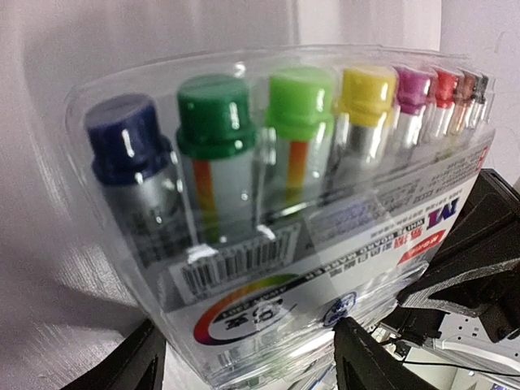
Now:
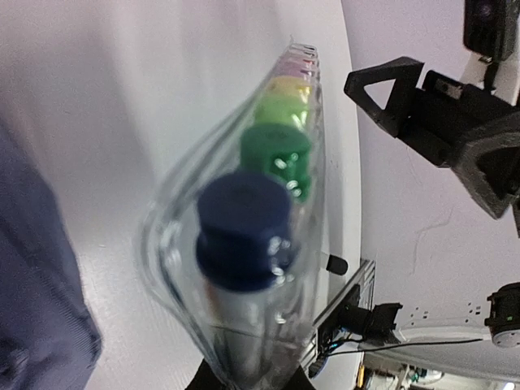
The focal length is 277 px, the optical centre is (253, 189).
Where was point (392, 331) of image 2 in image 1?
[435, 339]
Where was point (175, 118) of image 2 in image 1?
[222, 12]
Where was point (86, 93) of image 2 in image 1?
out of view
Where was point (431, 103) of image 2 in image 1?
moved
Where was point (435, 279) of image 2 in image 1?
hidden
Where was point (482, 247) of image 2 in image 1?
out of view
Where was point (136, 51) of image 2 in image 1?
out of view
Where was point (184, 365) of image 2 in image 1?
out of view
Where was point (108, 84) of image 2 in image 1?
out of view
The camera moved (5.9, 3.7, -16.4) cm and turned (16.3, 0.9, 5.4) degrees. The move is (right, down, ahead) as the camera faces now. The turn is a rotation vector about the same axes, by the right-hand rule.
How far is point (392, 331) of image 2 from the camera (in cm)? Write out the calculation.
In image 1: (435, 339)
Lens distortion: too large to triangulate
Depth by eye ≈ 42.7 cm
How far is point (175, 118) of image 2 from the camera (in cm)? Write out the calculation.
In image 1: (222, 12)
Lens distortion: too large to triangulate
Depth by eye ≈ 24.9 cm
